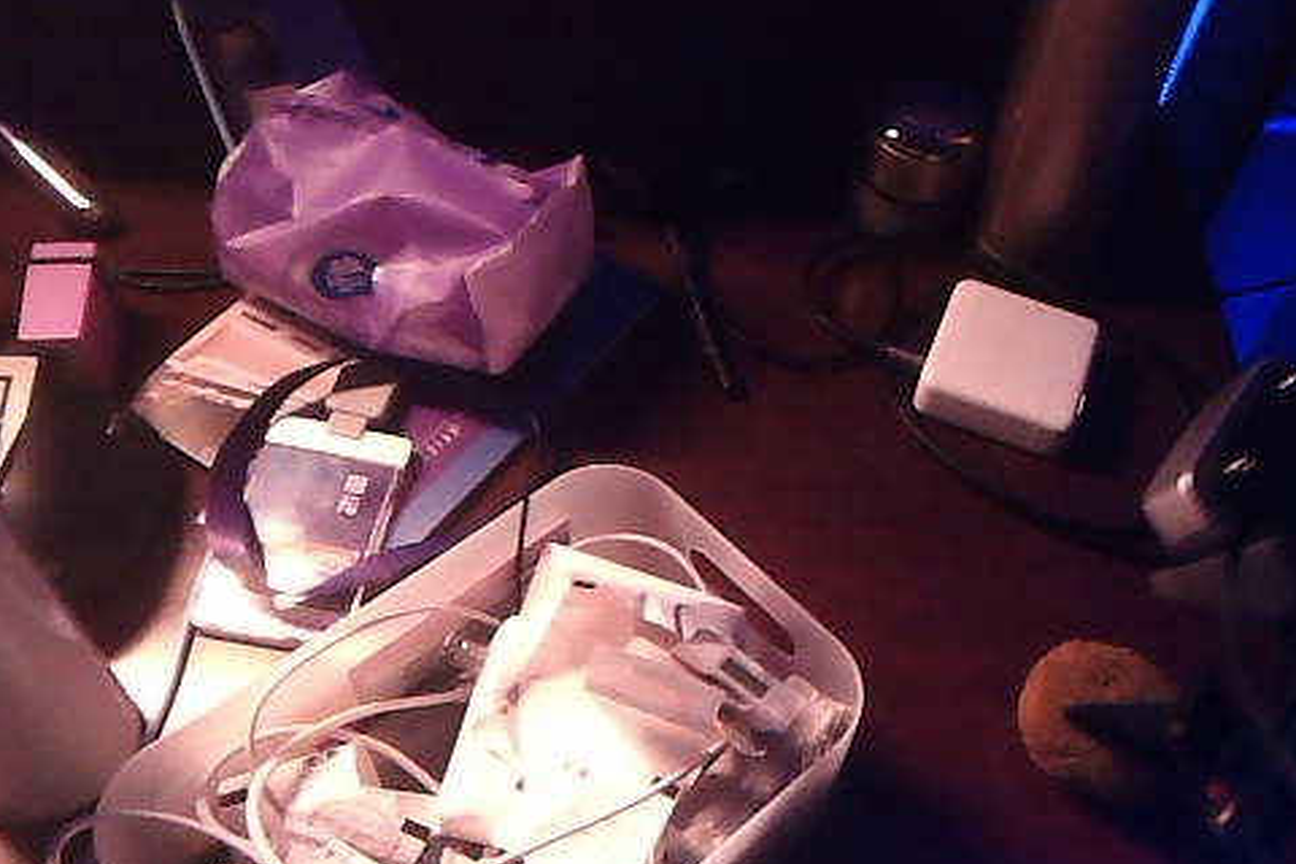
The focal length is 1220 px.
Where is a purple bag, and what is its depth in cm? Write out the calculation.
Location: (392, 228)
Edge pixels: (359, 344), (437, 133)
Apparent size = √((437 - 359)² + (344 - 133)²) = 225 px
Real size ≈ 9.7 cm
Distance from the camera = focal length × real size / apparent size = 1220 × 9.7 / 225 = 52.6 cm
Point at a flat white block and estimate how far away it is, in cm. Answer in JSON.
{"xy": [1011, 363], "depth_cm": 60.6}
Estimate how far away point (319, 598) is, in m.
0.51
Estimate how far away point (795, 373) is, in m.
0.62
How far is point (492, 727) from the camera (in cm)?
42.2
